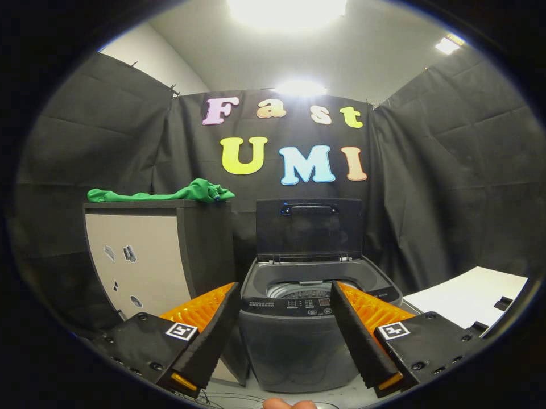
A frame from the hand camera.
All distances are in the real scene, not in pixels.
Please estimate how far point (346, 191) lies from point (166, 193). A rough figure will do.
roughly 1.21 m

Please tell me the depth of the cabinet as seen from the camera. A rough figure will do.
roughly 0.32 m

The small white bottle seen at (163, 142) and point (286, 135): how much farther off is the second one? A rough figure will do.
not in frame

